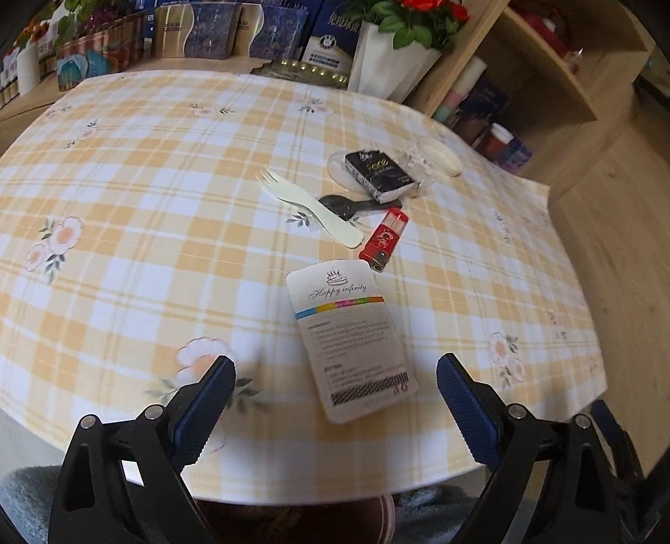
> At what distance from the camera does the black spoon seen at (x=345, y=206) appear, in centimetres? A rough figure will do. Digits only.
24
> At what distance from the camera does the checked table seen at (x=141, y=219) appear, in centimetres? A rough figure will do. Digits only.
17
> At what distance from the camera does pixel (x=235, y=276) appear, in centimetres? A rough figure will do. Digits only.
18
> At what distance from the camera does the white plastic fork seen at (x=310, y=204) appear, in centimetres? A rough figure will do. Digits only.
23
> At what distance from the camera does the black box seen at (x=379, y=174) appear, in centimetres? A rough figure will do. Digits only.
26
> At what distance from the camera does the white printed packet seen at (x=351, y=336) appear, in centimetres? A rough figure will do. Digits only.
17
